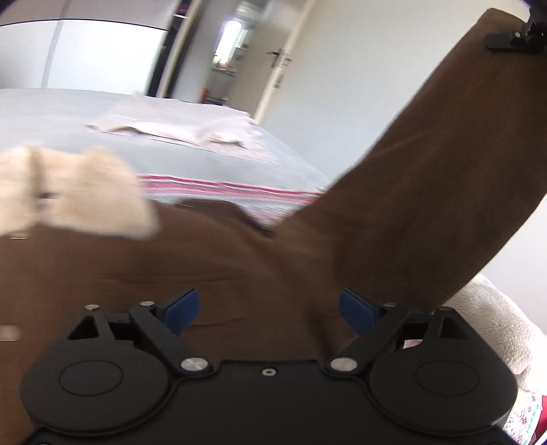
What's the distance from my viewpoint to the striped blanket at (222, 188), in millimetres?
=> 469 millimetres
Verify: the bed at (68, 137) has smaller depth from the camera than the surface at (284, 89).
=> Yes
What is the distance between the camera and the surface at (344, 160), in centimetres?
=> 133.8 centimetres
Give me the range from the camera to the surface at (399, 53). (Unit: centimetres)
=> 95.6 centimetres
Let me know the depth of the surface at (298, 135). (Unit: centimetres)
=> 158.0 centimetres
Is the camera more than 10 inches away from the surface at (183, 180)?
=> Yes
